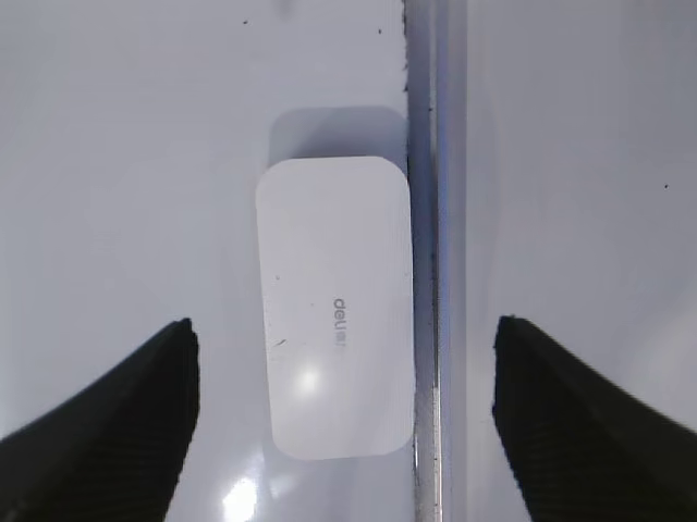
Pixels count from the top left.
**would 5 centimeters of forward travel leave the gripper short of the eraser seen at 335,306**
Yes.

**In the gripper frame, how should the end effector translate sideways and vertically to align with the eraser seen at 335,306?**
Left 0.3 centimeters; down 5.3 centimeters.

